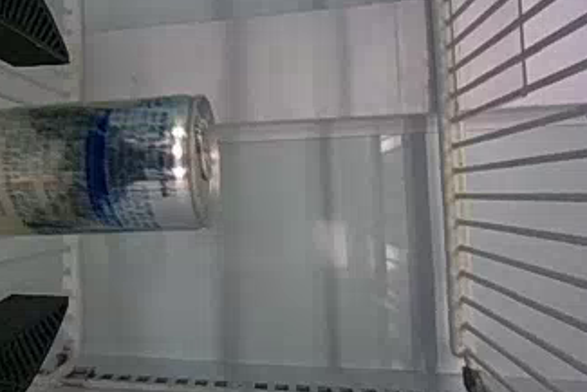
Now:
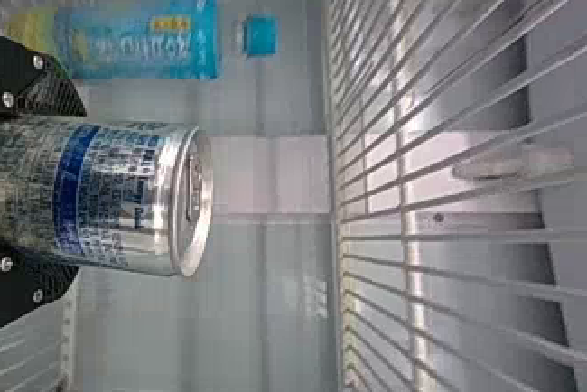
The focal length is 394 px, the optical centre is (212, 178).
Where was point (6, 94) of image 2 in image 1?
moved
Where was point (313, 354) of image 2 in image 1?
[403, 311]
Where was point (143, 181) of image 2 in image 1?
moved
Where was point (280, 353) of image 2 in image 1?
[356, 309]
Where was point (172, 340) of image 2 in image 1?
[207, 294]
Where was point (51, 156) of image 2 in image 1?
moved
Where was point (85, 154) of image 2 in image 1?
moved
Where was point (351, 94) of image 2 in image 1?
out of view
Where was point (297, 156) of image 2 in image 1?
[377, 32]
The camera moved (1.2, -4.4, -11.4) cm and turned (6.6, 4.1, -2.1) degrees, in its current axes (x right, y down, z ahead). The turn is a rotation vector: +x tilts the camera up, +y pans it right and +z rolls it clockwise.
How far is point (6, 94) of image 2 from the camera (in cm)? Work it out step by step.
Same point in image 1: it moved, so can't triangulate
Estimated depth: about 13.2 cm
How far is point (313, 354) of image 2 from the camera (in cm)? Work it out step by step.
Same point in image 1: (403, 311)
Lens distortion: small
Corrected for the turn = (403, 311) rotated by (-6.6, -4.1, 2.1) degrees = (372, 365)
Parallax in x = 372 - 313 = 59 px
Pixels from centre = 372 - 212 = 160 px
Depth = (focal length * move right - pixels from centre * move ahead) / parallax = (394 * 1.2 - 160 * (-11.4)) / 59 = (472.8 - (-1824)) / 59 = 2296.8 / 59 = 38.9 cm
